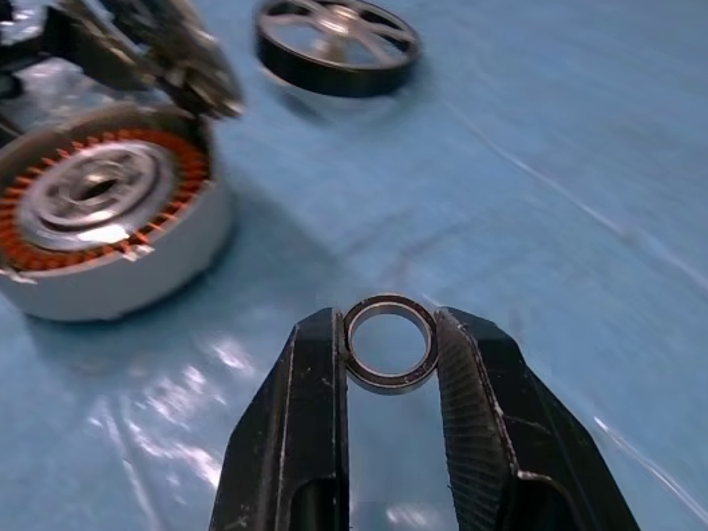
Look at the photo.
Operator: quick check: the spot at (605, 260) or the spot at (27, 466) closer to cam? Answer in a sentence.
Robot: I'd say the spot at (27, 466).
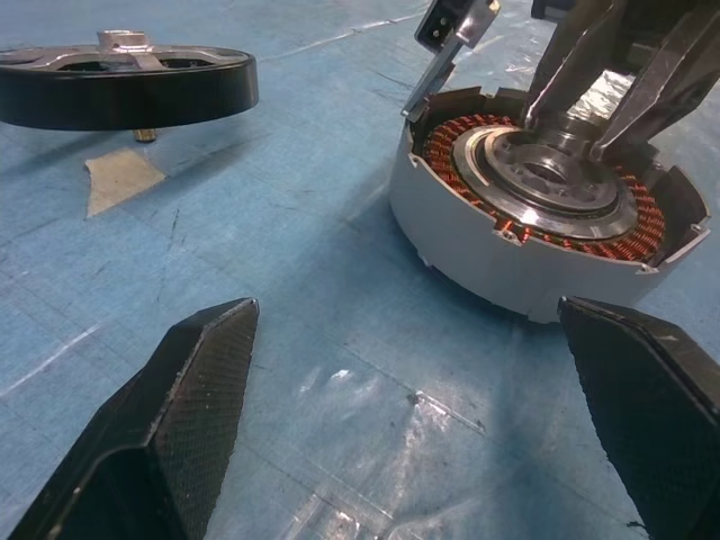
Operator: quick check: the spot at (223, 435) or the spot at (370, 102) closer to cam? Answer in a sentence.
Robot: I'd say the spot at (223, 435).
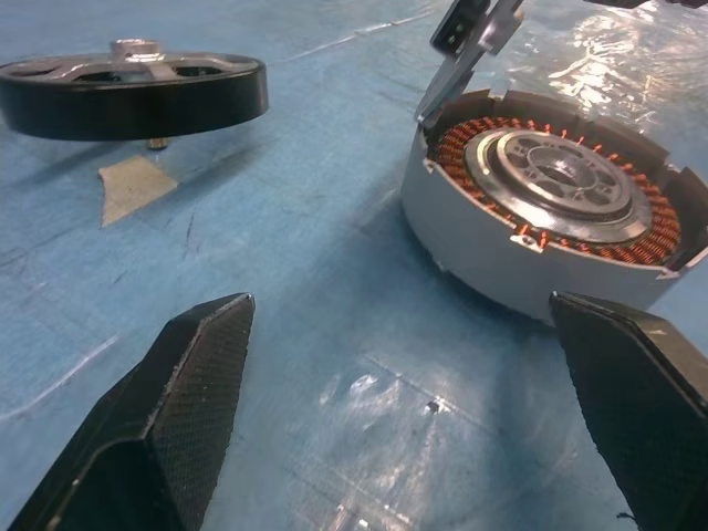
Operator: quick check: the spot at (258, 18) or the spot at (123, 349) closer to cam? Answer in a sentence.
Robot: I'd say the spot at (123, 349).
